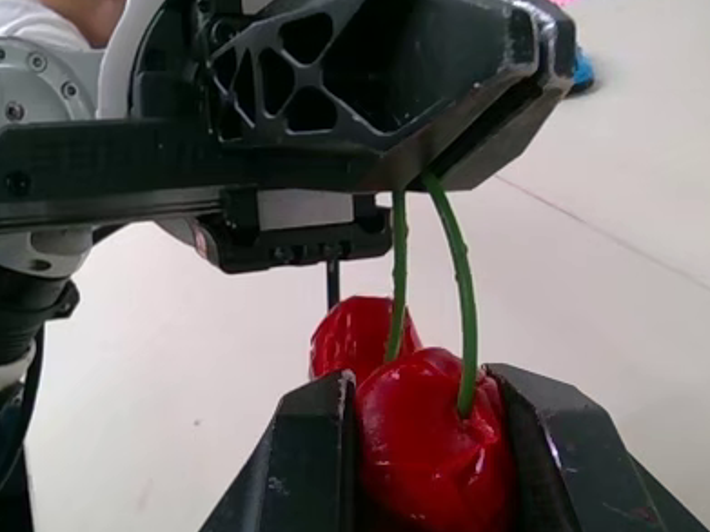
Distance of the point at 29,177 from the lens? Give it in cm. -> 11.4
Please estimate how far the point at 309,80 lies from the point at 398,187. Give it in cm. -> 1.6
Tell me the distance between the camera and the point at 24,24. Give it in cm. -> 22.0
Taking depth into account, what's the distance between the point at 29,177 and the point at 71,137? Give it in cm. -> 0.9
